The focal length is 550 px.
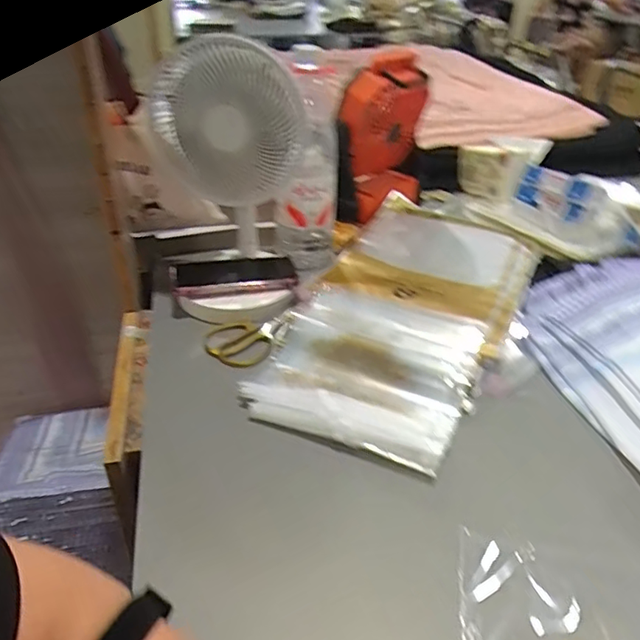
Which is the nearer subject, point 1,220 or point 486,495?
point 486,495

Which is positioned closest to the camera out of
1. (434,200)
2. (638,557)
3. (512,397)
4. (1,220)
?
(638,557)

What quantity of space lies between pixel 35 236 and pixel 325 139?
391 mm

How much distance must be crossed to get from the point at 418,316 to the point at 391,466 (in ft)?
0.800

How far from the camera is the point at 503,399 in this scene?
0.606 m

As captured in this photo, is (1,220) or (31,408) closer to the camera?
(1,220)

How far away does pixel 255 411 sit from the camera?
1.921 feet

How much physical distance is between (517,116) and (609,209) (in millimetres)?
403

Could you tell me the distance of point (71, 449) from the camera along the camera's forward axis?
0.791 metres

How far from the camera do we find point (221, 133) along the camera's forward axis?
0.668 meters

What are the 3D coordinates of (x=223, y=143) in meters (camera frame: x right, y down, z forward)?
(-0.122, -0.221, 0.692)

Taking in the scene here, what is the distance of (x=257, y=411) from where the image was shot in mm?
584

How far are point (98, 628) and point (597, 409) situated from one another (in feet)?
1.686

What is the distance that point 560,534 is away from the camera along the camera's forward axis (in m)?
0.471

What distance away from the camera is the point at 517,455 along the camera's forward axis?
21.10 inches

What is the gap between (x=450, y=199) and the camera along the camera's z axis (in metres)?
1.079

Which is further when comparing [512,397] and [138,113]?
[138,113]

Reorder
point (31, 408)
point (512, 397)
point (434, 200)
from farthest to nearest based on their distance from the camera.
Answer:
point (434, 200), point (31, 408), point (512, 397)

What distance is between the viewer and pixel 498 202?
3.498ft

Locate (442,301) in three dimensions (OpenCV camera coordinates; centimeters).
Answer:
(16.3, -2.4, 73.4)

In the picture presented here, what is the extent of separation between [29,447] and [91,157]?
434mm

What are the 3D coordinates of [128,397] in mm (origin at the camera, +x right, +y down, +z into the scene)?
(-215, 87, 621)

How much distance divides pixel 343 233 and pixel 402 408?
0.388 m
